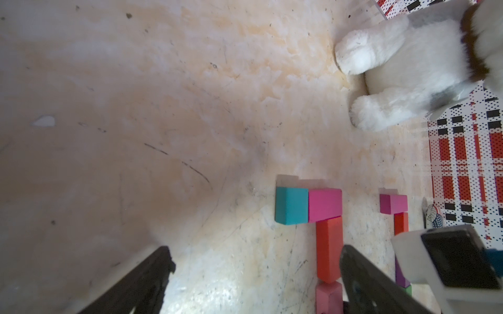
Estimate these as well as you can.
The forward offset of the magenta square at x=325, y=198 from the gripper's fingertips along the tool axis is 8.2 cm.
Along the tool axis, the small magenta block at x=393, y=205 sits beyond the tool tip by 16.5 cm.
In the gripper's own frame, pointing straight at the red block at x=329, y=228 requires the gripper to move down.
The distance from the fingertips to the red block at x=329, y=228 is 12.1 cm.
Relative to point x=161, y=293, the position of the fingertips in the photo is higher.
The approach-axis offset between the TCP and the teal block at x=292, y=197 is 6.0 cm.
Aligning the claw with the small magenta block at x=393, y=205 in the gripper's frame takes 23.5 cm to the right and 11.6 cm down.
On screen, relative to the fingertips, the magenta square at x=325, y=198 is higher.
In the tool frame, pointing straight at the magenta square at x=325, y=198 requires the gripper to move down.
